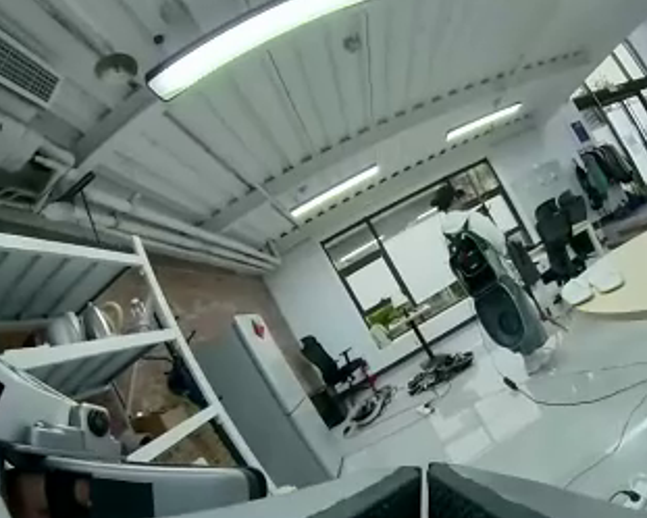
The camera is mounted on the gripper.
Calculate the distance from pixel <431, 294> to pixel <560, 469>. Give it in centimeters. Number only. 405.7
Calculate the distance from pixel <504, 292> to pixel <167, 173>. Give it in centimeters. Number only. 287.5
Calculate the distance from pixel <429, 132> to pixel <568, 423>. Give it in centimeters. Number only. 416.8
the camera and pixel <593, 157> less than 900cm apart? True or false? true
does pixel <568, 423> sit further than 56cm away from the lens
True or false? true
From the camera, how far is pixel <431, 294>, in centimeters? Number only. 485.8
